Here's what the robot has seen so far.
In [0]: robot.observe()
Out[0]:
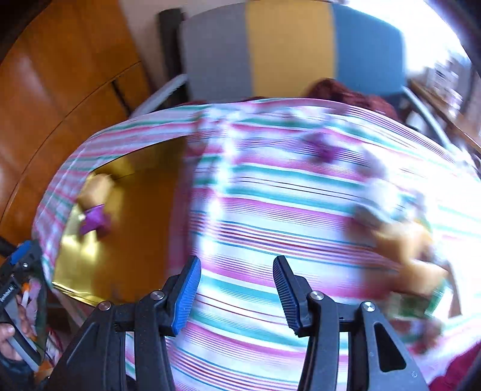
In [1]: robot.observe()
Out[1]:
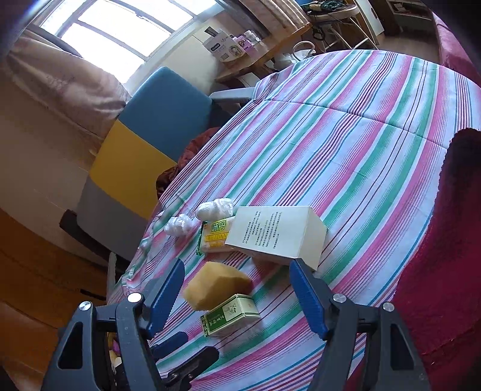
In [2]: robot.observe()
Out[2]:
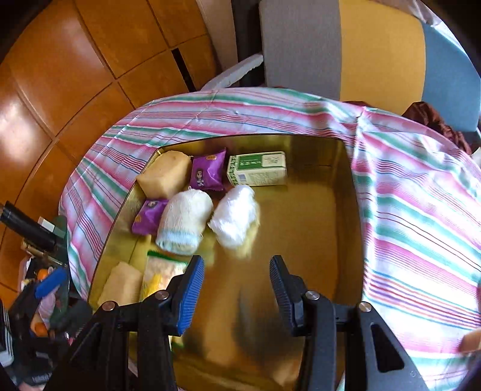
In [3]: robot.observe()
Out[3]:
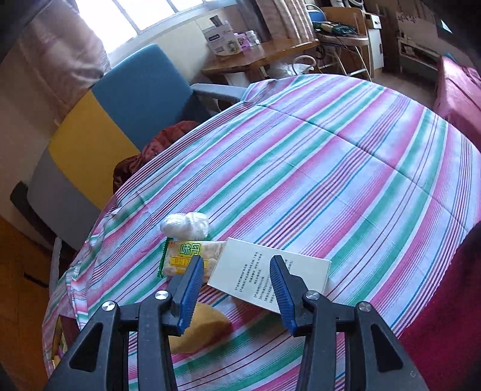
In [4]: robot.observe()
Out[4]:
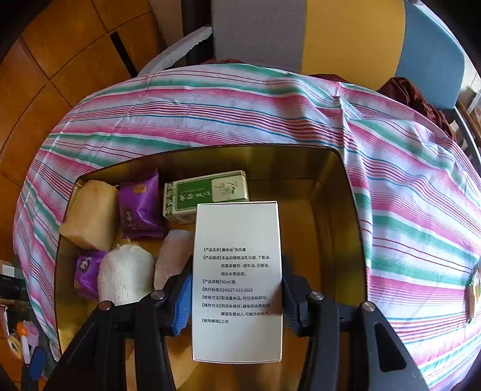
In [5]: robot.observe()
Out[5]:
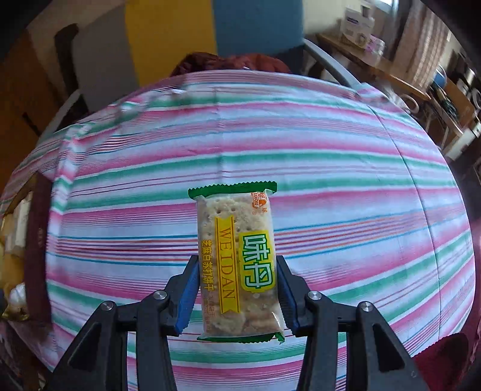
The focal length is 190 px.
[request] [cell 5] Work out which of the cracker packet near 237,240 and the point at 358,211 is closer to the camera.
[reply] the cracker packet near 237,240
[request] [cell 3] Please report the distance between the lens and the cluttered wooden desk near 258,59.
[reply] 567 mm
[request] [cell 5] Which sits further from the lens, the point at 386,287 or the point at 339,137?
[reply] the point at 339,137
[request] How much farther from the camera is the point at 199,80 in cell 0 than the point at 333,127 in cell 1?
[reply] 546 mm
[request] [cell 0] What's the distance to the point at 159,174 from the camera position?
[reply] 321 mm
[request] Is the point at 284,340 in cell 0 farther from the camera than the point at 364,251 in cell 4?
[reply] yes
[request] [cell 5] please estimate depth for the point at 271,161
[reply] 238 mm
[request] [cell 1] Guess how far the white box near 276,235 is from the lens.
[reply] 165 mm
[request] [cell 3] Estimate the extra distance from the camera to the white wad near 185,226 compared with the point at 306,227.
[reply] 37 mm
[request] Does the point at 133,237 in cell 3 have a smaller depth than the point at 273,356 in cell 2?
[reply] no
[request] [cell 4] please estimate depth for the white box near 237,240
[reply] 101 mm
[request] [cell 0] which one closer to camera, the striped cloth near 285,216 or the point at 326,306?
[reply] the point at 326,306
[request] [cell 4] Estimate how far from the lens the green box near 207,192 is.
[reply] 143 mm
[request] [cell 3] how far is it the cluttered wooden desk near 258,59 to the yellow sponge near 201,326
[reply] 849 mm
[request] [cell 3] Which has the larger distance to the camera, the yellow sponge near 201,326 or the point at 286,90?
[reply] the point at 286,90
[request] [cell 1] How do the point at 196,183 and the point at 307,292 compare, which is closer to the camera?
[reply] the point at 307,292
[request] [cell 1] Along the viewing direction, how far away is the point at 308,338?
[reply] 137 mm
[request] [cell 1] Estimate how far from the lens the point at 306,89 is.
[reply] 313 mm
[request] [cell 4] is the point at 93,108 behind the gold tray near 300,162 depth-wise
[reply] yes
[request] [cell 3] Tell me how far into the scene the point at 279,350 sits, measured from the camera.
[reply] 136 mm
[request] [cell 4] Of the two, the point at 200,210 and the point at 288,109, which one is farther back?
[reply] the point at 288,109
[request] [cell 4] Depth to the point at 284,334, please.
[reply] 126 mm
